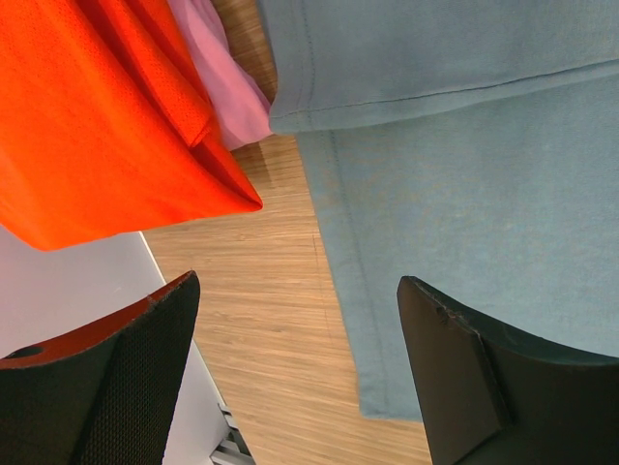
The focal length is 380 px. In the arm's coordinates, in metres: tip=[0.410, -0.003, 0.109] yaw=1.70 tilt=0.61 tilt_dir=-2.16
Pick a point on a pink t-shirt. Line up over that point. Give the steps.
Pink t-shirt: at (227, 92)
Spot straight below the gripper: (377, 197)
Offset right in the image: about -0.077 m
Offset up in the image: about 0.057 m
Image right, in the arm's axes = (cos(yaw), sin(yaw)) = (cos(1.70), sin(1.70)) = (-0.129, 0.992)
Image up, in the arm's axes = (-sin(yaw), cos(yaw)) = (-0.992, -0.129)
Move = offset right * image right + offset up * image up = -0.077 * (-0.129, 0.992) + 0.057 * (-0.992, -0.129) = (-0.047, -0.084) m
Goal = tip + move = (0.410, -0.003) + (-0.047, -0.084) = (0.363, -0.087) m
Length of the move = sqrt((-0.047)^2 + (-0.084)^2) = 0.096 m
Lined up before the move (within 0.02 m)? 0.096 >= 0.02, so no
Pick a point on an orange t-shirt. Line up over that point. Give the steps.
Orange t-shirt: at (87, 126)
Spot straight below the gripper: (377, 197)
Offset right in the image: about -0.120 m
Offset up in the image: about 0.047 m
Image right, in the arm's axes = (cos(yaw), sin(yaw)) = (cos(1.70), sin(1.70)) = (-0.129, 0.992)
Image up, in the arm's axes = (-sin(yaw), cos(yaw)) = (-0.992, -0.129)
Move = offset right * image right + offset up * image up = -0.120 * (-0.129, 0.992) + 0.047 * (-0.992, -0.129) = (-0.031, -0.125) m
Goal = tip + move = (0.410, -0.003) + (-0.031, -0.125) = (0.379, -0.128) m
Length of the move = sqrt((-0.031)^2 + (-0.125)^2) = 0.129 m
Lined up before the move (within 0.02 m)? 0.129 >= 0.02, so no
